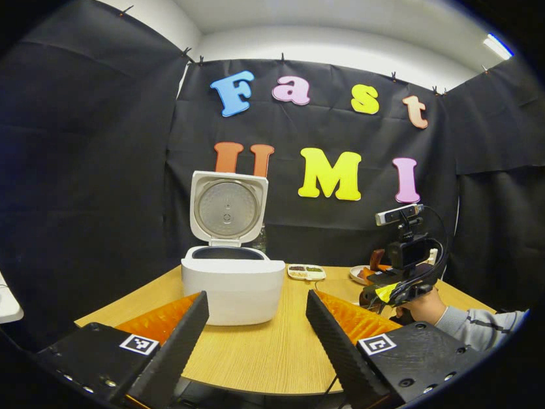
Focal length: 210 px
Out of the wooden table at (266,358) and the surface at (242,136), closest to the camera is the wooden table at (266,358).
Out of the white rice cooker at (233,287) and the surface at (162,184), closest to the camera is the white rice cooker at (233,287).
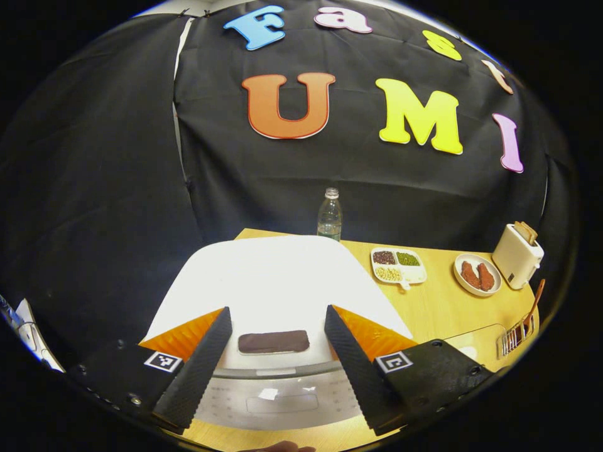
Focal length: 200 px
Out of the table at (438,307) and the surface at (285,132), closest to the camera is the table at (438,307).
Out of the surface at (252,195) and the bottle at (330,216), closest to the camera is the bottle at (330,216).
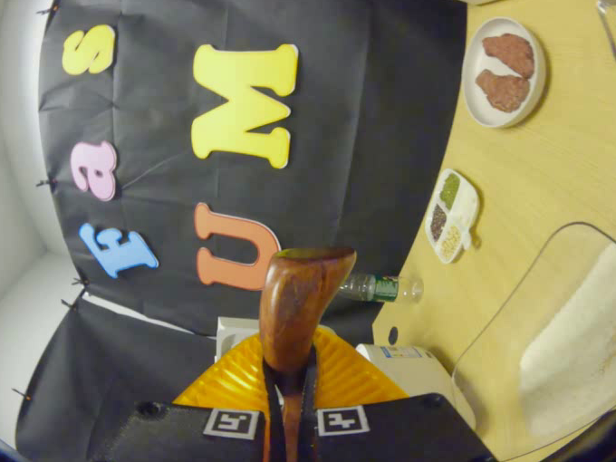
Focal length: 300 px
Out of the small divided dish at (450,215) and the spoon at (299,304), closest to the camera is the spoon.
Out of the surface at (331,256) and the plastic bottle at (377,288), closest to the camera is the surface at (331,256).
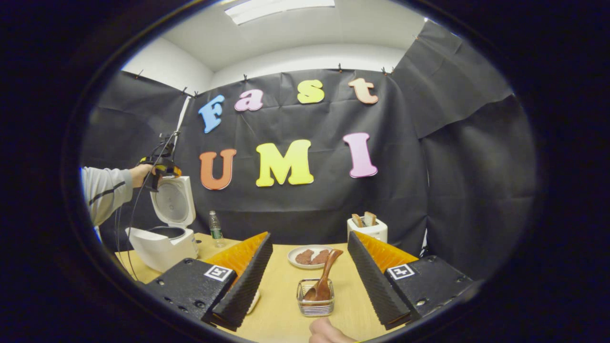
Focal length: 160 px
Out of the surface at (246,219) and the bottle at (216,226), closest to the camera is the bottle at (216,226).
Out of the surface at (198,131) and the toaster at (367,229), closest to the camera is the toaster at (367,229).
